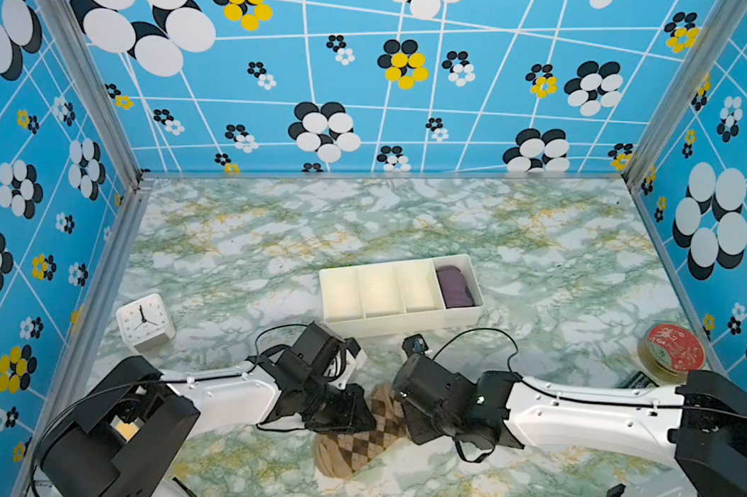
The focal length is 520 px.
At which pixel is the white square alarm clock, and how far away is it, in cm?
(146, 324), 95.1 cm
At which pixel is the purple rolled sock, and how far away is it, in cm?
(454, 287), 97.0 cm
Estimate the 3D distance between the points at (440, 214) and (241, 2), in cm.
59.1
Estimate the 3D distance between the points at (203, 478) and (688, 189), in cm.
106.2
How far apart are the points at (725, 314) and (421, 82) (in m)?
0.715
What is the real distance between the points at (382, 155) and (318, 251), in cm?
29.6
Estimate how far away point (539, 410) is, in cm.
56.1
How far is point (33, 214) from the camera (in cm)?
90.2
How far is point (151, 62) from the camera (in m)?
1.036
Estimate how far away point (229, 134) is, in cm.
118.3
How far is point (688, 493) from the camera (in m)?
0.517
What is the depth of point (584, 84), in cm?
108.0
